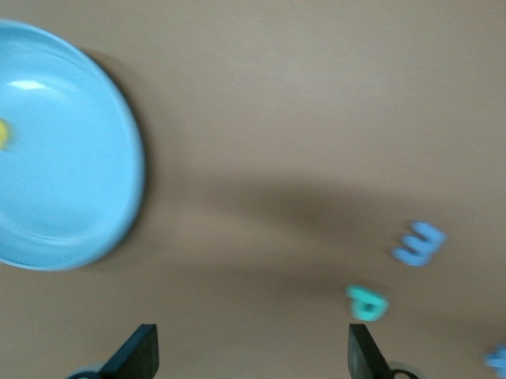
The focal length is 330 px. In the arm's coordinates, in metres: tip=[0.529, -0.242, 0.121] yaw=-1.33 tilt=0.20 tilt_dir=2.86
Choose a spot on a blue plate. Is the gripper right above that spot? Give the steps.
Blue plate: pixel (72, 164)
Going straight down, the gripper lands at: (276, 240)
Gap right in the picture ≈ -0.175 m
Gap up in the picture ≈ 0.069 m
Picture right, in the arm's axes = (cos(yaw), sin(yaw)) = (cos(-1.33), sin(-1.33)) = (0.238, -0.971)
Picture up, in the arm's axes = (-sin(yaw), cos(yaw)) = (0.971, 0.238)
Move = gap right × picture right + gap up × picture up = -0.175 × (0.238, -0.971) + 0.069 × (0.971, 0.238) = (0.025, 0.186) m
Target = tip + move = (0.529, -0.242) + (0.025, 0.186) = (0.554, -0.056) m
Distance to move = √(0.025² + 0.186²) = 0.188 m
Lined up (within 0.02 m)? 0.188 ≥ 0.02, so no
